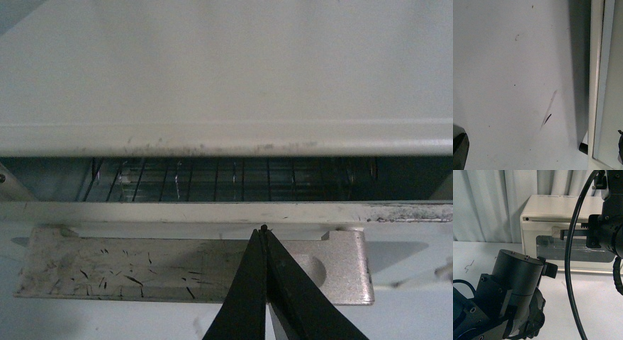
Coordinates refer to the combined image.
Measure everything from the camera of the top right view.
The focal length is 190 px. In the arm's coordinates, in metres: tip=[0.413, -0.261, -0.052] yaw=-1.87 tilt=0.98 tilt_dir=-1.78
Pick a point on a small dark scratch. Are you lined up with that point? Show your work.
Small dark scratch: pixel (548, 118)
Spot straight below the gripper: (496, 117)
Offset right in the image ≈ 0.072 m
Offset up in the image ≈ -0.037 m
Image right, in the arm's axes = (cos(yaw), sin(yaw)) = (cos(-1.87), sin(-1.87)) = (-0.295, -0.956)
Image up, in the arm's axes = (-sin(yaw), cos(yaw)) = (0.956, -0.295)
Move = offset right × image right + offset up × image up = 0.072 × (-0.295, -0.956) + (-0.037) × (0.956, -0.295) = (-0.057, -0.058) m
New position = tip + move = (0.413, -0.261) + (-0.057, -0.058) = (0.356, -0.319) m
Distance to move = √((-0.057)² + (-0.058)²) = 0.081 m
Lined up (within 0.02 m)? 0.081 ≥ 0.02, so no
